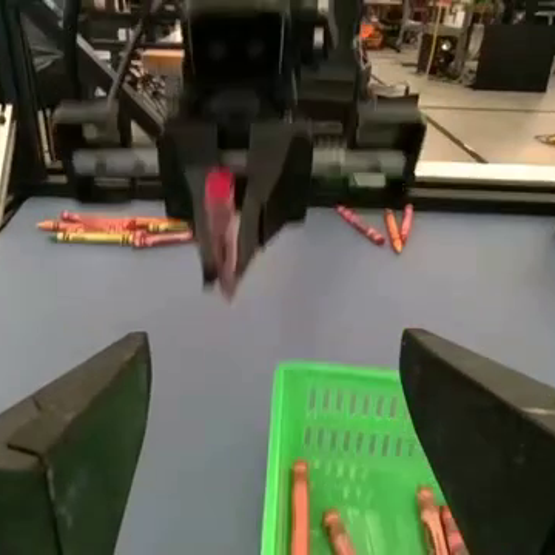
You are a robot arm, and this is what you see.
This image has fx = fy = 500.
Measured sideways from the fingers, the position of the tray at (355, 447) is 59mm right.
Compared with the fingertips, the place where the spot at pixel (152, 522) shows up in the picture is lower.
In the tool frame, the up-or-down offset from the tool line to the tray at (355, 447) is 128mm down.
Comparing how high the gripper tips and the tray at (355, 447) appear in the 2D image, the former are higher.
